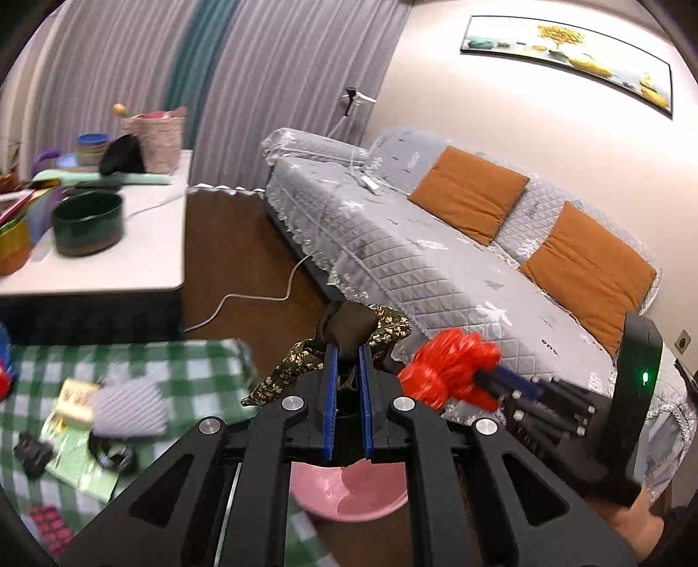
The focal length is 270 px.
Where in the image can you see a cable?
[244, 296]

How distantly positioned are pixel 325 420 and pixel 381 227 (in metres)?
0.72

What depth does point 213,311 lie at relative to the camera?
31.93 inches

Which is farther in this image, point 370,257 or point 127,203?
point 370,257

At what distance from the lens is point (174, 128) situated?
1.846 ft

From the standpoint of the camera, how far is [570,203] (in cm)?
79.8

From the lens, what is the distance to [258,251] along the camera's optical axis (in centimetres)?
124.8

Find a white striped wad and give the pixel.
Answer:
[129, 410]

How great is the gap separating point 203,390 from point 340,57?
2.42 m

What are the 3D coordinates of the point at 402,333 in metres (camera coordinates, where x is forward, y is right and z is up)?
(0.134, 0.027, -0.025)

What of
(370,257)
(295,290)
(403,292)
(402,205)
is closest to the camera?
(403,292)

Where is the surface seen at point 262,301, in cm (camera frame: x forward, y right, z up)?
(94.5, -31.8, -6.2)

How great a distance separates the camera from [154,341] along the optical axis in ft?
0.98

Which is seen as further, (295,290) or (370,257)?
(295,290)

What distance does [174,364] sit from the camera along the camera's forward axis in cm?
29.0

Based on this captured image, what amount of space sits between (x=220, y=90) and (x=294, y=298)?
1668 millimetres

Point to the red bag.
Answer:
(449, 371)

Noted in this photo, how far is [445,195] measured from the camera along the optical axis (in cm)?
114.6

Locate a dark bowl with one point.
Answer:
(87, 222)

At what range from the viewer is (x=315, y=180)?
42.63 inches

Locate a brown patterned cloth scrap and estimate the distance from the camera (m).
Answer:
[349,331], 0.121 m

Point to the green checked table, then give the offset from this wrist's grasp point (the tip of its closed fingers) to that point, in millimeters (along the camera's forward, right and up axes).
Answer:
[183,371], offset (158, -217, -79)

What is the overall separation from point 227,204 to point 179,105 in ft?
2.81
